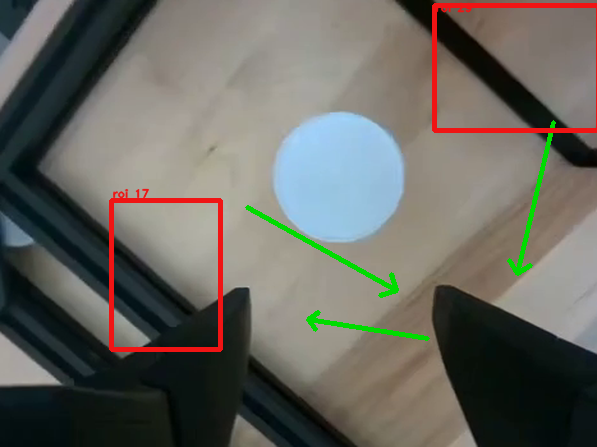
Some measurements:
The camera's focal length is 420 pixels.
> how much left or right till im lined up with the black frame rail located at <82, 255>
12.1 centimetres to the left
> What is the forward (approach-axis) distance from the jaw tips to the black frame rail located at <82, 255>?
~9.3 centimetres
